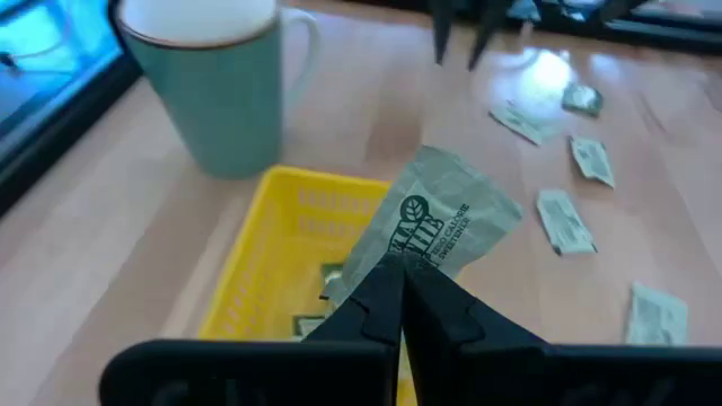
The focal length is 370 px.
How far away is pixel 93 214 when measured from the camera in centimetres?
26.0

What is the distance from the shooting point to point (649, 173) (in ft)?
1.105

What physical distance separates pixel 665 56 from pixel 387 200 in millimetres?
572

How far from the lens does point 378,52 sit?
0.431 meters

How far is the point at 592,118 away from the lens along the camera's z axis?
0.383 m

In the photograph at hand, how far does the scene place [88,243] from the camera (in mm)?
246

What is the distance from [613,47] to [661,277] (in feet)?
1.197

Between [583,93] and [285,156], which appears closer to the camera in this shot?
[285,156]

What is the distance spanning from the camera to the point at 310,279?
241mm

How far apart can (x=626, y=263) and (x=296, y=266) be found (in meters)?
0.245

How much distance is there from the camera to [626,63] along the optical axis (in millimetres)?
463

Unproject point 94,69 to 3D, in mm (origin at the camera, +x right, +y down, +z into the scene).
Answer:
(-256, -131, 342)

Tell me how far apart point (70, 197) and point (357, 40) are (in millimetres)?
337

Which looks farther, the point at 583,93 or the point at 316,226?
the point at 583,93

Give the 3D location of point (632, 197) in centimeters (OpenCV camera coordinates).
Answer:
(23.4, -0.9, 31.5)

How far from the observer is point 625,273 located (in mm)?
266

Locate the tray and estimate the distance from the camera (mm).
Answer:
(282, 254), 246 mm

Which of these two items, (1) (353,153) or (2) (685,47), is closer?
(1) (353,153)
